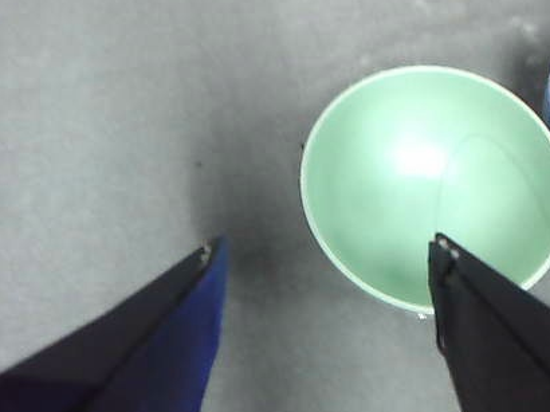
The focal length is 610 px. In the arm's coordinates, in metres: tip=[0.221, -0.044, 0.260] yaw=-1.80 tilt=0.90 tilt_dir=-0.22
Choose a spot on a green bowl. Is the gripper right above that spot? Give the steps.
Green bowl: pixel (433, 184)
Spot straight below the gripper: (335, 408)
Offset right in the picture ≈ 0.068 m
Offset up in the picture ≈ 0.136 m
Picture right, in the arm's axes = (cos(yaw), sin(yaw)) = (cos(-1.80), sin(-1.80)) = (-0.227, -0.974)
Picture up, in the arm's axes = (-sin(yaw), cos(yaw)) = (0.974, -0.227)
Move = offset right · picture right + offset up · picture up = 0.068 · (-0.227, -0.974) + 0.136 · (0.974, -0.227) = (0.117, -0.097) m
Goal = tip + move = (0.221, -0.044) + (0.117, -0.097) = (0.338, -0.141) m
Length of the move = √(0.117² + (-0.097)²) = 0.152 m
Lined up (within 0.02 m)? 0.152 ≥ 0.02, so no
